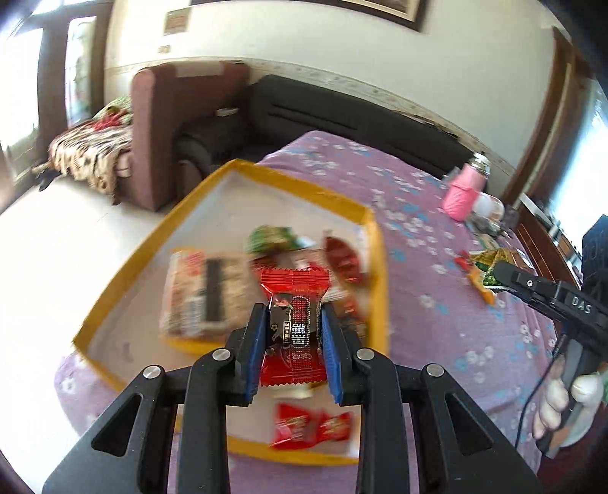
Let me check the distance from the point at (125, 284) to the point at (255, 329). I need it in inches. 5.8
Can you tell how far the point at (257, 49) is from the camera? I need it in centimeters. 132.9
